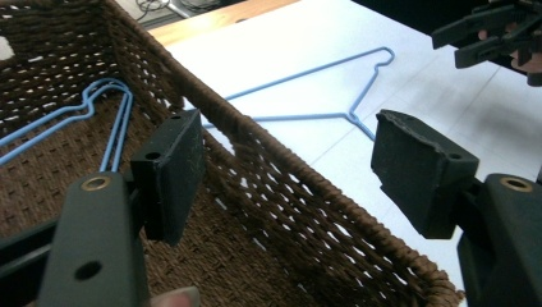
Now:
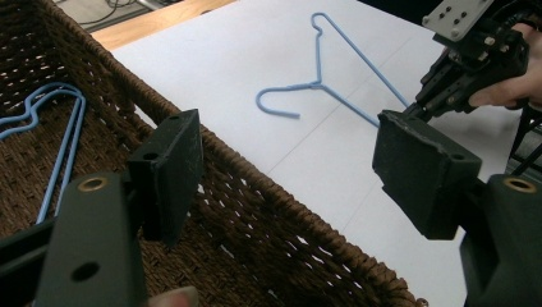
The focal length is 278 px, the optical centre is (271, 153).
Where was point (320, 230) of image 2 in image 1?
[367, 223]
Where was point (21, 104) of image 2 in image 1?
[76, 95]
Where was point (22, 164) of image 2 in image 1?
[76, 149]
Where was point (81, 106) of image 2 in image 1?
[128, 101]
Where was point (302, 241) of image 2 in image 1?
[345, 233]
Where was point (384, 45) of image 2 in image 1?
[412, 61]
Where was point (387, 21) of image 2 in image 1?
[416, 38]
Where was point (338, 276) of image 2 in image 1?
[377, 268]
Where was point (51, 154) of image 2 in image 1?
[101, 142]
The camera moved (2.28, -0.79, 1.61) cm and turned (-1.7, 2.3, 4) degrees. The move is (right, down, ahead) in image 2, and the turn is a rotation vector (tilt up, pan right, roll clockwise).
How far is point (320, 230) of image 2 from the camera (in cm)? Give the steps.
In image 1: (367, 223)
Lens distortion: small
Without the rotation = (367, 223) rotated by (1.7, -2.3, -4) degrees = (358, 207)
Disparity in x = 358 - 320 = 38 px
Pixels from centre = 358 - 271 = 87 px
Depth = (focal length * move right - pixels from centre * move ahead) / disparity = (278 * 2.28 - 87 * 1.61) / 38 = (633.84 - 140.07) / 38 = 493.77 / 38 = 13.0 cm
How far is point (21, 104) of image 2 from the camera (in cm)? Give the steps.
In image 1: (76, 95)
Lens distortion: small
Without the rotation = (76, 95) rotated by (1.7, -2.3, -4) degrees = (54, 99)
Disparity in x = 54 - 21 = 33 px
Pixels from centre = 54 - 271 = -217 px
Depth = (focal length * move right - pixels from centre * move ahead) / disparity = (278 * 2.28 - (-217) * 1.61) / 33 = (633.84 - (-349.37)) / 33 = 983.21 / 33 = 29.8 cm
